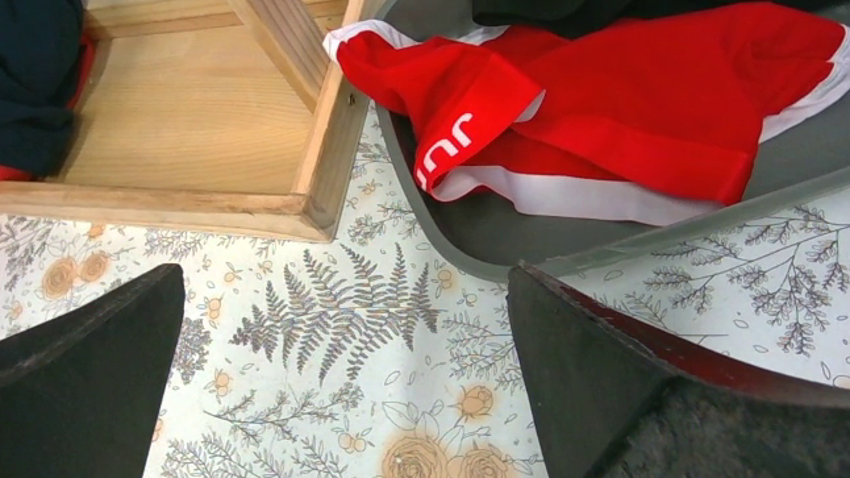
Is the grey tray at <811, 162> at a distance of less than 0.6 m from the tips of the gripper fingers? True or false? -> true
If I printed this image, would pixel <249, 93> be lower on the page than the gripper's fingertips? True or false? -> false
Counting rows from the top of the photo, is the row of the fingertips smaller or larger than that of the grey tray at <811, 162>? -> larger
